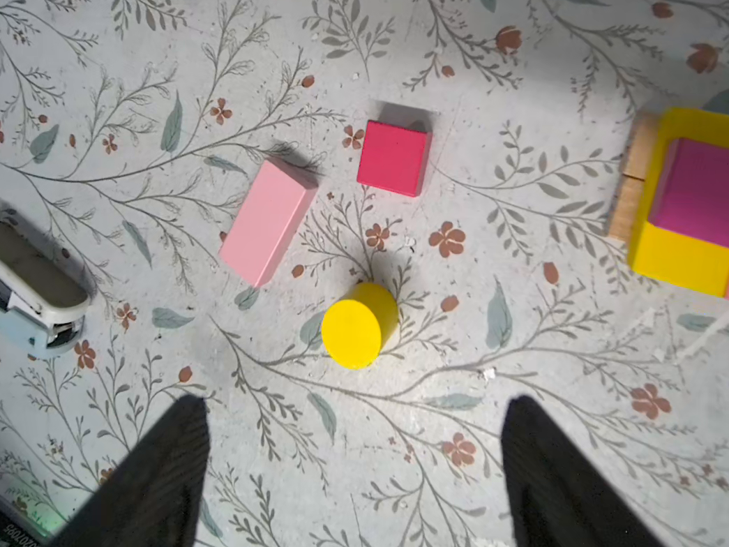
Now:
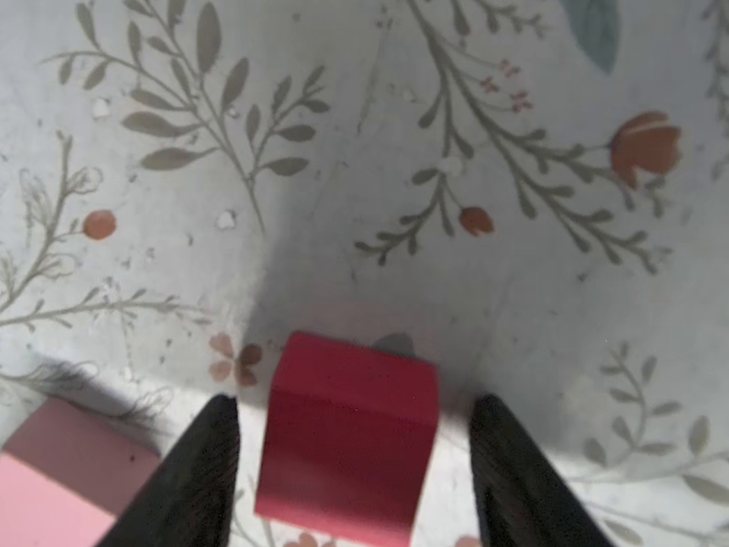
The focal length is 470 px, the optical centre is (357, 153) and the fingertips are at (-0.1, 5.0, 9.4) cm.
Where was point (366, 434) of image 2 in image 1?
[399, 153]
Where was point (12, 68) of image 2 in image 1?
[286, 23]
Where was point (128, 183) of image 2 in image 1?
[320, 64]
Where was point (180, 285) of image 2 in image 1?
[335, 104]
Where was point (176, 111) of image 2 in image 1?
[341, 35]
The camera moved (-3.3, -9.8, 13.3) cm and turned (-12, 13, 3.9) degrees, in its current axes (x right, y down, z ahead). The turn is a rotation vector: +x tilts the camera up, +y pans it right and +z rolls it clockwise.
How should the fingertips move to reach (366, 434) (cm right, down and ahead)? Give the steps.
Same point in image 1: (399, 153)
Lens distortion: small
Without the rotation = (399, 153) rotated by (12, -13, -3.9) degrees = (288, 53)
Shift in y = 53 - 434 = -381 px
Pixels from centre = 53 - 153 = -100 px
Depth = (focal length * move down - pixels from centre * move ahead) / shift = (470 * (-9.8) - (-100) * 13.3) / (-381) = (-4606 - (-1330)) / (-381) = -3276 / (-381) = 8.6 cm
Right of the camera: about 0.2 cm
Down from the camera: about 4.8 cm
From the fingertips = (right, down, depth) - fingertips = (0.2, 4.8, 8.6) - (-0.1, 5.0, 9.4) = (0.3, -0.2, -0.8) cm
Between the fingers? yes
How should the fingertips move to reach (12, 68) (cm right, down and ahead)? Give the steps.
Same point in image 1: (286, 23)
Lens distortion: small, but non-square pixels can throw off triangulation
Estimated depth: about 9.1 cm
Right of the camera = (x - centre x) * depth / focal length = (12 - 357) * 9.1 / 470 = -6.7 cm
Down from the camera = (y - centre y) * depth / focal length = (68 - 153) * 9.1 / 470 = -1.6 cm
From the fingertips = (right, down, depth) - fingertips = (-6.7, -1.6, 9.1) - (-0.1, 5.0, 9.4) = (-6.6, -6.6, -0.3) cm
Between the fingers? no
